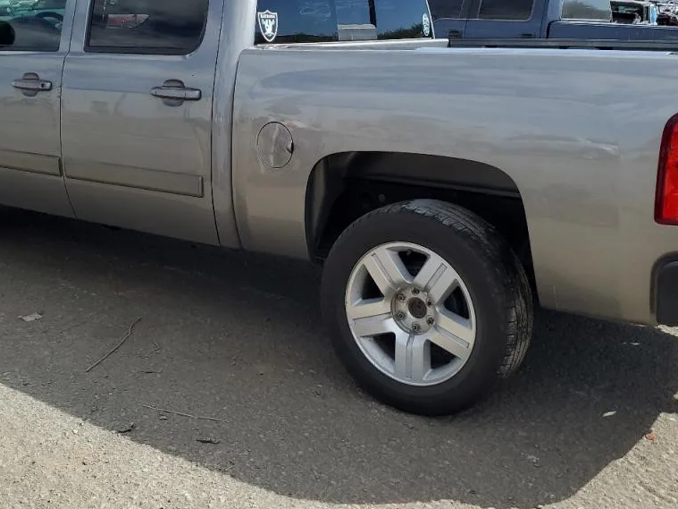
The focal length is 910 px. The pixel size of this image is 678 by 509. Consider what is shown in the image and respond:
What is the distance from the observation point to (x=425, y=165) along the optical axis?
3.75 meters

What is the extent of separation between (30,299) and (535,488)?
9.39ft

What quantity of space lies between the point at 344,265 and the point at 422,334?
409mm

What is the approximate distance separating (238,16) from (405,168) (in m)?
1.01

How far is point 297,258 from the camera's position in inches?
161

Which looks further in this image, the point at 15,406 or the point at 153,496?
the point at 15,406

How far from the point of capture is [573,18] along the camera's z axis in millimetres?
11267

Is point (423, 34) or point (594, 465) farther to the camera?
point (423, 34)

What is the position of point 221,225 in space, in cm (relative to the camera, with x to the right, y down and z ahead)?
(-54, -13, 412)

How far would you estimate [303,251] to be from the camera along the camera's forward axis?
3998 mm

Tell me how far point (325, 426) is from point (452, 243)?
0.86 m

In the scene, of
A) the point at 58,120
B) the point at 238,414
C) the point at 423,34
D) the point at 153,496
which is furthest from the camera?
the point at 423,34

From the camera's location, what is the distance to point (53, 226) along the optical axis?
618cm

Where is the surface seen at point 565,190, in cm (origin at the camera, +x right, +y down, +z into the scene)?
(79, -22, 319)

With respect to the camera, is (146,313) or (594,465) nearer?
(594,465)

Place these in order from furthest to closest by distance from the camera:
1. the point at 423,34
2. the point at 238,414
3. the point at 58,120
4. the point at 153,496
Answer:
the point at 423,34 > the point at 58,120 > the point at 238,414 > the point at 153,496

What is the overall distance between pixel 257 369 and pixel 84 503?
118 cm

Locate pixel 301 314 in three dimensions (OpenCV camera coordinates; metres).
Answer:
(-0.19, 0.31, 4.72)

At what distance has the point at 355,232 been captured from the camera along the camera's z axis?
3649 mm

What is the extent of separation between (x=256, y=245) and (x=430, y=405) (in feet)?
3.56

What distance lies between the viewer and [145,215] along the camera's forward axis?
4.40 metres

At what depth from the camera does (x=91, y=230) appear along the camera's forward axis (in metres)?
6.08

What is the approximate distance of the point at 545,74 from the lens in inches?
125
